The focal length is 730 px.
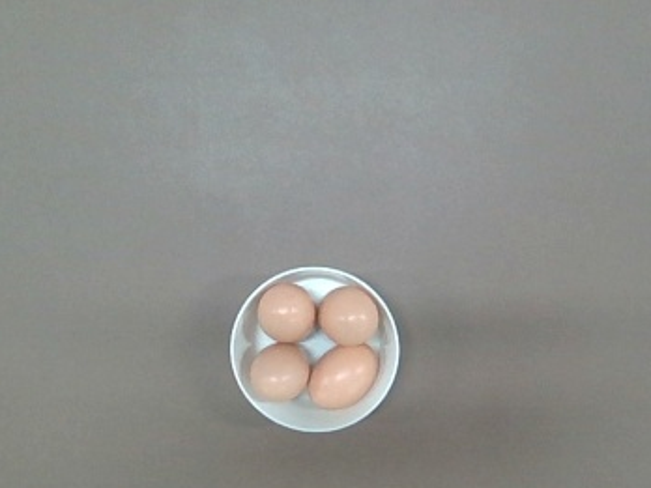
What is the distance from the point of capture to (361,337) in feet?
1.642

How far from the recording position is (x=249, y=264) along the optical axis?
1.807ft

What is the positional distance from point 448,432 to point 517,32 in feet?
1.001

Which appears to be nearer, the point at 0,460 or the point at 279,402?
the point at 279,402

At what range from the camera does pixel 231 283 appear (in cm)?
55.2

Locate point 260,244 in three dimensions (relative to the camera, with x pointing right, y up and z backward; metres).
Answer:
(-0.048, -0.001, -0.550)

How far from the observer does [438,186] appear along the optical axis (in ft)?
1.776

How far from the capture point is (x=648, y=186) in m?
0.535

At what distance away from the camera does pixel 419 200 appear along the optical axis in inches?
21.37

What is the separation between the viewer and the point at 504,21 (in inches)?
20.95

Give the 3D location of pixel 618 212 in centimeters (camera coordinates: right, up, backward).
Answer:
(22.1, 2.4, -53.7)

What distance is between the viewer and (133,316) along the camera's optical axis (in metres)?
0.557

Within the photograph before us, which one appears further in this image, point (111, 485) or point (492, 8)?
point (111, 485)

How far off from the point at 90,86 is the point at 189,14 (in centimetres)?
9.0

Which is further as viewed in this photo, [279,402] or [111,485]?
[111,485]

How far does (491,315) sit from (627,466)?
0.166 metres

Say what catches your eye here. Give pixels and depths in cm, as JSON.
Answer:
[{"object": "bowl", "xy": [313, 348], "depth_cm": 53.6}]

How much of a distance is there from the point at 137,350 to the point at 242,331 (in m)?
0.095
